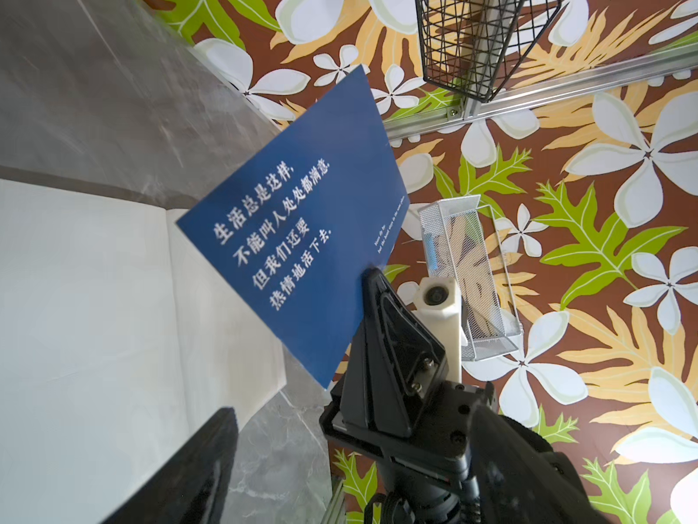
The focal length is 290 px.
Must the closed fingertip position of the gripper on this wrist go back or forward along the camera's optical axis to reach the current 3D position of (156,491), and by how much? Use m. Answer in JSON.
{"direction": "back", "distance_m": 0.032}

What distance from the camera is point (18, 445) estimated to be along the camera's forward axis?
6.70 inches

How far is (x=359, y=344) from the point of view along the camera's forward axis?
0.161 metres

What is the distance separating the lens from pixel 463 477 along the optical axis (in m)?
0.142

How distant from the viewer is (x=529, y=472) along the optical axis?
0.067m

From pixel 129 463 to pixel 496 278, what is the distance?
621 mm

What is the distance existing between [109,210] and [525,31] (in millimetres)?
564

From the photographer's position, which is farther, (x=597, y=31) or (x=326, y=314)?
(x=597, y=31)

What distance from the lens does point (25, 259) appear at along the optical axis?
182 mm

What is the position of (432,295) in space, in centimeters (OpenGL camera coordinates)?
(7.1, -2.6, -24.9)

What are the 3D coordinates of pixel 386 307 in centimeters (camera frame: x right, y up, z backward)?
(2.2, -2.5, -17.3)

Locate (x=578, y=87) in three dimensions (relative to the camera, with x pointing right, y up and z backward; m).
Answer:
(0.461, 0.329, -0.582)

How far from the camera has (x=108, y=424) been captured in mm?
218

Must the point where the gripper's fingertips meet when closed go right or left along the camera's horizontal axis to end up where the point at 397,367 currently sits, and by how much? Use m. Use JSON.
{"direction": "right", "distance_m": 0.025}

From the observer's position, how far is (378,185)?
179 mm

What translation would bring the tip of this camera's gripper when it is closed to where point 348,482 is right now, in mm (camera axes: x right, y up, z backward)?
(-1, -425, -586)

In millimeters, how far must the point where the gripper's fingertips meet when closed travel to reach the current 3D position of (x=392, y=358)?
64

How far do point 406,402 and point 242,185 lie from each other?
13.0cm

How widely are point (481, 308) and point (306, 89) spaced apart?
1.716 ft

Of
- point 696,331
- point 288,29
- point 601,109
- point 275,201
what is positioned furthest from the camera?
point 601,109

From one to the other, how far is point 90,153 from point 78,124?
0.021m

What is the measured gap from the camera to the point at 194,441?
7.8 cm

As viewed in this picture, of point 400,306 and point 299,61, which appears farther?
point 299,61

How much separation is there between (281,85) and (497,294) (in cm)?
55.5

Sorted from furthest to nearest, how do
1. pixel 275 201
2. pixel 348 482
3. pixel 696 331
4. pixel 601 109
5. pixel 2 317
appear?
pixel 348 482 → pixel 601 109 → pixel 696 331 → pixel 2 317 → pixel 275 201

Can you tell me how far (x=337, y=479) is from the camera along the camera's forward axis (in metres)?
0.672
